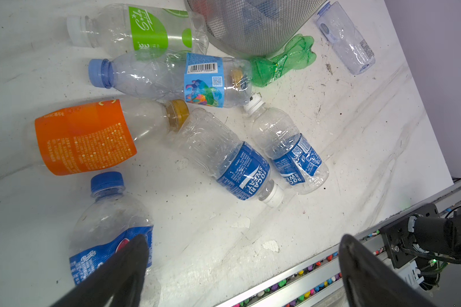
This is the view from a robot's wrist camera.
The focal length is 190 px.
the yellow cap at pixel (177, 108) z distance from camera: 25.1 cm
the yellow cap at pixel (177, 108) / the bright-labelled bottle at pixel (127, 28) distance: 10.6 cm
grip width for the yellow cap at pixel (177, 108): 2.8 cm
